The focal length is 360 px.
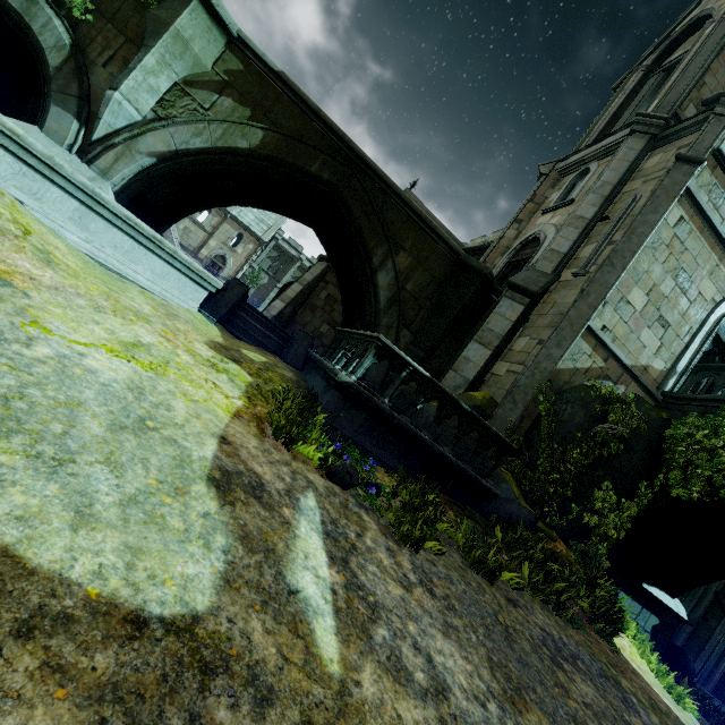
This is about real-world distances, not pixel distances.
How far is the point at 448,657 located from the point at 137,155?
10.6m

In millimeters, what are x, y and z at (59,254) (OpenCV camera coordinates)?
(-4000, -1428, 4785)

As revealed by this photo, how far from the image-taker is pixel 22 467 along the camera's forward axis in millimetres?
1777

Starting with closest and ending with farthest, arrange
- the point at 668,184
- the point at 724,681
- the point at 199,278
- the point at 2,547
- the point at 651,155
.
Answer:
the point at 2,547, the point at 199,278, the point at 668,184, the point at 651,155, the point at 724,681

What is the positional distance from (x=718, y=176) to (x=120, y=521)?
1502cm

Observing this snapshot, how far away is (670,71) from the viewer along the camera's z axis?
14789 mm

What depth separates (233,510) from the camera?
268 centimetres

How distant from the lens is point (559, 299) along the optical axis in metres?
10.9

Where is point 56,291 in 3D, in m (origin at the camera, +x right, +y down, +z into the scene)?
(-3.23, -0.75, 3.82)

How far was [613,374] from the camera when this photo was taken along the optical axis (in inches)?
379

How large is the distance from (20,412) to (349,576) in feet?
8.32

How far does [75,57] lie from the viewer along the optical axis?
7.73m

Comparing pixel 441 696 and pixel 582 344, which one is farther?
pixel 582 344

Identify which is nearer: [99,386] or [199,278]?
[99,386]

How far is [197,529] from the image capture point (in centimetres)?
226

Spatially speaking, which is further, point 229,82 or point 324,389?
point 229,82

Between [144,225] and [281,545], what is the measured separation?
6127 mm

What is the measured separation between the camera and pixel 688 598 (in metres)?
14.4

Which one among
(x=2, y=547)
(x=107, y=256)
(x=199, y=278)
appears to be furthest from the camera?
(x=199, y=278)

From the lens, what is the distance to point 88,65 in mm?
7902

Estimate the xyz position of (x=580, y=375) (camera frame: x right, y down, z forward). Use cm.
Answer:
(563, 34, 935)

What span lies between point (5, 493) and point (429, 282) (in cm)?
1009

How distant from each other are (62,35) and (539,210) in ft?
50.6
